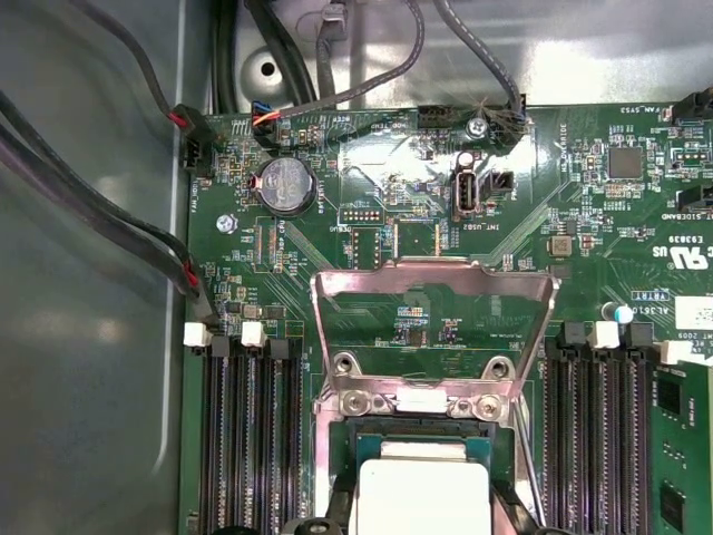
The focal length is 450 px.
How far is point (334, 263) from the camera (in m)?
0.165
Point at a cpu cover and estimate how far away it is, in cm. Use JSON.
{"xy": [423, 496], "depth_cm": 12.7}
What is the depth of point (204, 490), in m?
0.163
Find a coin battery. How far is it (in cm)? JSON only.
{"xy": [283, 184], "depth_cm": 16.2}
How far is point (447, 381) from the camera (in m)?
0.152
